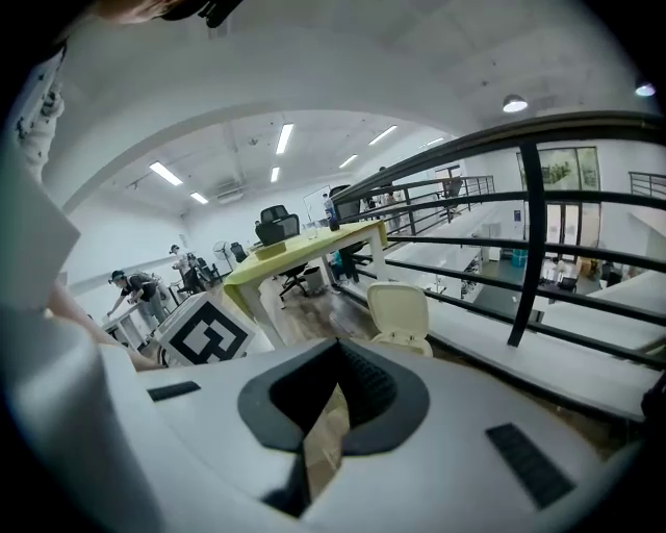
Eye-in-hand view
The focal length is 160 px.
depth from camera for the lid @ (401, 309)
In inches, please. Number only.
17.6
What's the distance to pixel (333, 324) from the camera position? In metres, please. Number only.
1.297
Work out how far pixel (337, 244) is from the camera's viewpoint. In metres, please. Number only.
0.753
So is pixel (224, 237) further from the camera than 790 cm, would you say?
no
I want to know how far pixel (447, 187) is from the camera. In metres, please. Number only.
2.891
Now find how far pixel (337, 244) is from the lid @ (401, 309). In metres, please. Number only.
0.428
